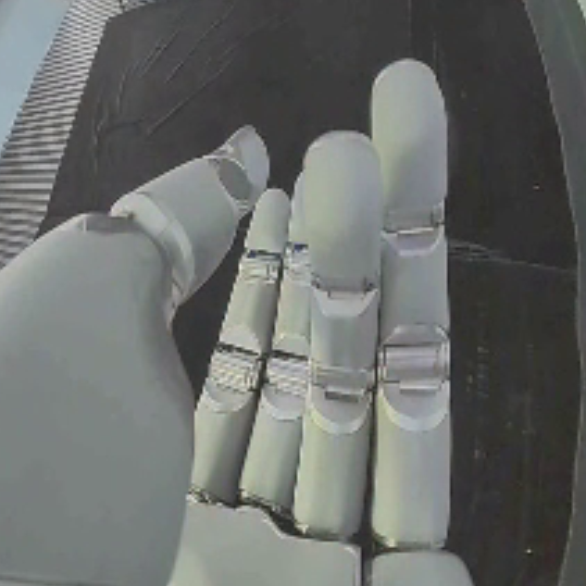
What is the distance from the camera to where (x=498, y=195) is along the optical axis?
30.59 inches

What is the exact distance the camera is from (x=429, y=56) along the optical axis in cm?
86.3

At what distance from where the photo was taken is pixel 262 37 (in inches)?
37.56

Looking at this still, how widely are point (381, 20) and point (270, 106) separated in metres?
0.359

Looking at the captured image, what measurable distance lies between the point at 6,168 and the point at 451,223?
4.644 feet

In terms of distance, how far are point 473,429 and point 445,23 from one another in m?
0.760

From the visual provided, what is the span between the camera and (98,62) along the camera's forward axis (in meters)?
1.069

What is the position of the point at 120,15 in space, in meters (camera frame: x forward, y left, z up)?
(1.114, 0.565, 0.819)

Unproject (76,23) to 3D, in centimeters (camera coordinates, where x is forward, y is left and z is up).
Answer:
(125.3, 85.5, 94.6)

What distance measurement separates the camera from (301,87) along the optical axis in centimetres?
89.4

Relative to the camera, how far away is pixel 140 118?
95.6 centimetres

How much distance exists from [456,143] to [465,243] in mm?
184

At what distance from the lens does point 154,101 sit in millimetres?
964

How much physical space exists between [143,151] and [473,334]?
865mm

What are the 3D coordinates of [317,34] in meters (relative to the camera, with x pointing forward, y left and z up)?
(0.927, -0.095, 0.537)

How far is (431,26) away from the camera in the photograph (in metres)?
0.884

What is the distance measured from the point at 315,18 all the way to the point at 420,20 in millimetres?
280

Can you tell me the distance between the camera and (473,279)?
0.768 meters
